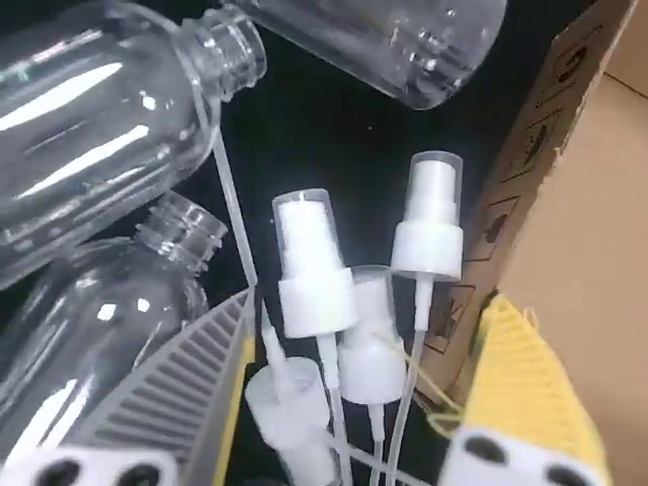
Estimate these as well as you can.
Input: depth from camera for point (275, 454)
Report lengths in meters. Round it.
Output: 0.16
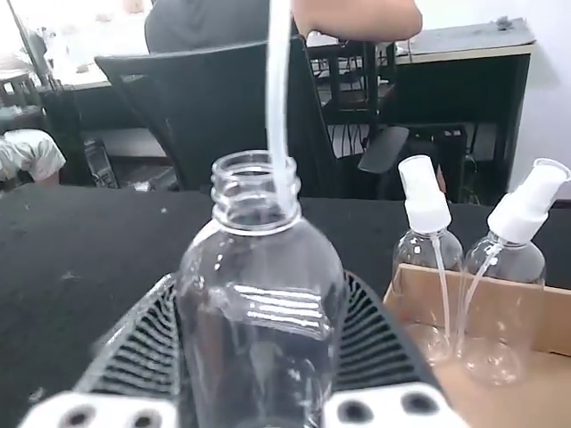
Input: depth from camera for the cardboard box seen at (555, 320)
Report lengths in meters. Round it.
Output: 0.24
